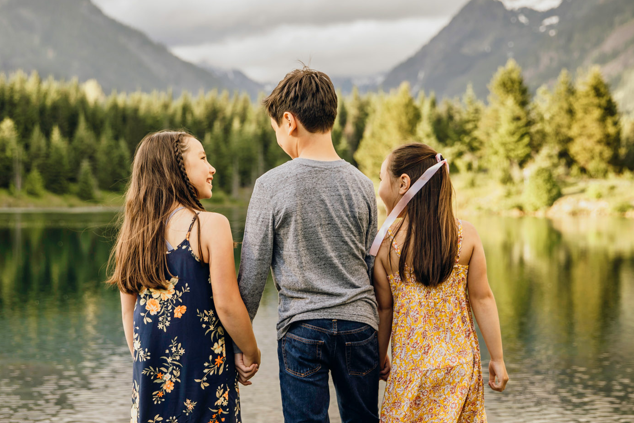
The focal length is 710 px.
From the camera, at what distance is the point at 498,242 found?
29.0 meters

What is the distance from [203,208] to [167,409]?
3.16 ft

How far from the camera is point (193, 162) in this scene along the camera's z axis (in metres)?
3.41

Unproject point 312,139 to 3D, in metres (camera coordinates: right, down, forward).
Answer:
(-0.02, -0.35, 3.48)

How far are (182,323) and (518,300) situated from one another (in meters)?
13.9

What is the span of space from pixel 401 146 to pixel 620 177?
5410 centimetres

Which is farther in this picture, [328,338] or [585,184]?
[585,184]

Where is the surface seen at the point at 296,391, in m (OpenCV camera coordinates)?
(-0.10, 0.85, 3.40)

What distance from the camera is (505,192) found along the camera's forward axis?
52.2 m

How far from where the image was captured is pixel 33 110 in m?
74.4

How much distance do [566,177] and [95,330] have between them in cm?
4846

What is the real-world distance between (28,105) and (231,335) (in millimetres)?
78900

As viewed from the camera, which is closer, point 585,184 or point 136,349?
point 136,349

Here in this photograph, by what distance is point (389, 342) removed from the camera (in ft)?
13.0

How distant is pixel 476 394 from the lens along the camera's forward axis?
3.67 metres

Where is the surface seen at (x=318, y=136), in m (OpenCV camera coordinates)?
(0.01, -0.37, 3.48)

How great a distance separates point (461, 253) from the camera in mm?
3697

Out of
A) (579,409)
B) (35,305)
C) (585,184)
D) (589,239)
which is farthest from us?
(585,184)

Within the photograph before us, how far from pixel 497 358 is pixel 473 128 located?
207ft

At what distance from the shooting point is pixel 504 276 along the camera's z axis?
64.9ft

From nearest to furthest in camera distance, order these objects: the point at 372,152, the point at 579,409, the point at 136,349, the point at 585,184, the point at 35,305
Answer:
the point at 136,349 < the point at 579,409 < the point at 35,305 < the point at 585,184 < the point at 372,152

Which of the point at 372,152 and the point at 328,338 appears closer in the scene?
the point at 328,338

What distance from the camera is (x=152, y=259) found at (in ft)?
10.7
